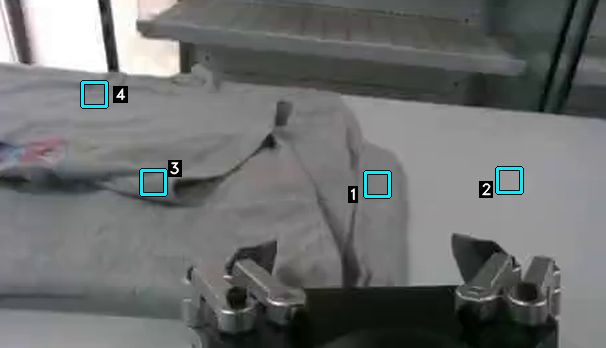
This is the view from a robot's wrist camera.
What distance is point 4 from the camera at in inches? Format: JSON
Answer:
{"value_in": 18}
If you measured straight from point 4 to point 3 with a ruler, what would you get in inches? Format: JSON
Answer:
{"value_in": 8}
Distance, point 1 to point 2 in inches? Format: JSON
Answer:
{"value_in": 5}
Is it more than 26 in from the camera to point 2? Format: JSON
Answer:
{"value": false}
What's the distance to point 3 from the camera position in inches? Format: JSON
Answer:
{"value_in": 13}
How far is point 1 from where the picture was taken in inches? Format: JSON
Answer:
{"value_in": 13}
